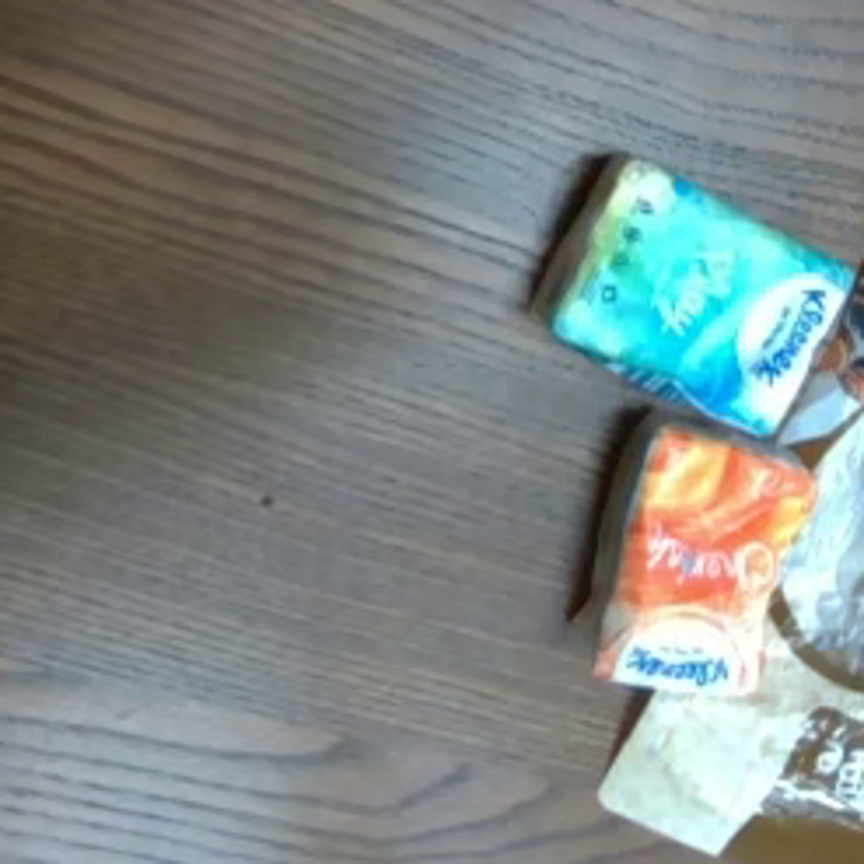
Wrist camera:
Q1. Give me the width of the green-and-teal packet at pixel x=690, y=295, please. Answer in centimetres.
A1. 5.3

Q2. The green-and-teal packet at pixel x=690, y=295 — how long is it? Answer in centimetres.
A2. 7.6

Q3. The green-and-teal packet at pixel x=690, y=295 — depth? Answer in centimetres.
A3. 30.7

